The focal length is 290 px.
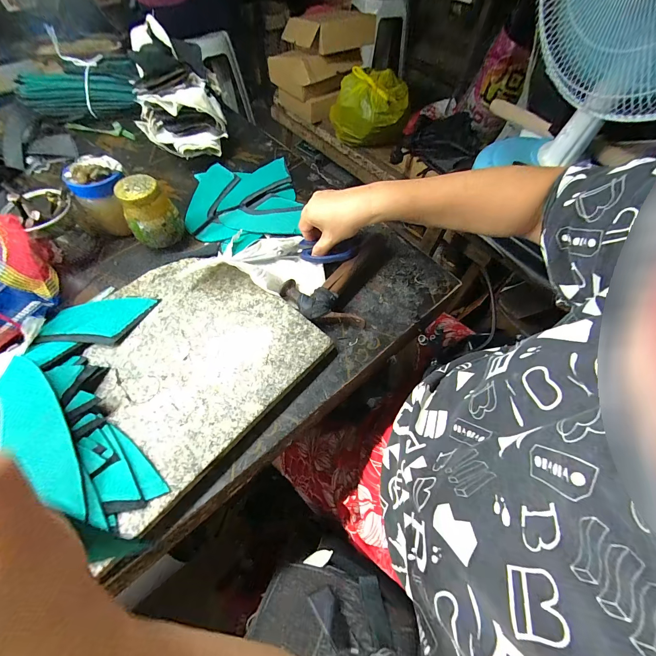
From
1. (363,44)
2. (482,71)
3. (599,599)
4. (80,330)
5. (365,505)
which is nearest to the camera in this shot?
(599,599)

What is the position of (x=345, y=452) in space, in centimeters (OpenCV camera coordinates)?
(3.0, 21.3, 49.5)

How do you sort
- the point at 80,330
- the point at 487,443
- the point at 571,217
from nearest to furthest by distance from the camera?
the point at 487,443, the point at 571,217, the point at 80,330

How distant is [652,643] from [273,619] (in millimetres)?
395

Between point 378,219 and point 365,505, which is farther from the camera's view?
point 365,505

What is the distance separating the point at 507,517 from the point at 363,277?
0.316 m

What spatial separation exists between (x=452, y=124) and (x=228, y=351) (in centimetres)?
93.3

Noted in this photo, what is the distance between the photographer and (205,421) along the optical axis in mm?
318

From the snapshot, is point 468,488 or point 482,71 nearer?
point 468,488

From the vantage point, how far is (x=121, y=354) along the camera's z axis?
13.98 inches

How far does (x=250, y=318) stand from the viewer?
1.258 ft

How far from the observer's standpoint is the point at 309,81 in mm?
1026

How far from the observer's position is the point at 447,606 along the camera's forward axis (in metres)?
0.198

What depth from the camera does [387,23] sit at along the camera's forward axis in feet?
5.486

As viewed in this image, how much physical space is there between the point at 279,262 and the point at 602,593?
0.437 m

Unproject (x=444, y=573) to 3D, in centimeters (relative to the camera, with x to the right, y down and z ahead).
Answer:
(8.3, 17.5, 20.7)

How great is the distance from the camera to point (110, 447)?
29.3 cm

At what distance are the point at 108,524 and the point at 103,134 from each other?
0.750 m

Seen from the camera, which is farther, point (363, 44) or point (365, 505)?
point (363, 44)

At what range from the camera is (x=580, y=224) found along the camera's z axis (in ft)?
0.884

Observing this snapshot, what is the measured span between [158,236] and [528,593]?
0.536m

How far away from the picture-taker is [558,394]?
0.213 m

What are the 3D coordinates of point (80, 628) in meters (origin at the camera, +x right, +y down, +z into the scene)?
(-0.113, 0.138, 0.133)
